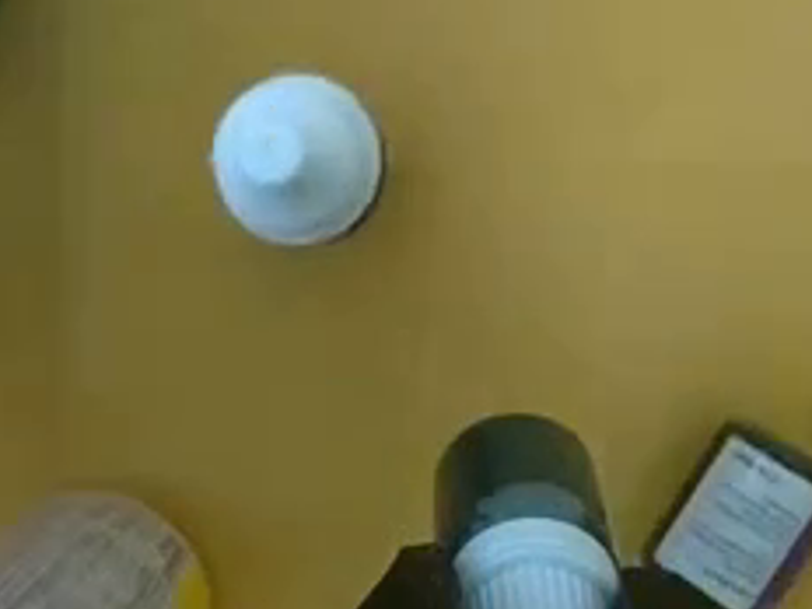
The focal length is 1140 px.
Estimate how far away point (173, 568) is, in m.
0.151
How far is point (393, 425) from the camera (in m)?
0.161
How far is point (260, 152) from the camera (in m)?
0.105
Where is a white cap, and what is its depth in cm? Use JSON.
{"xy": [292, 141], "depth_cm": 10.5}
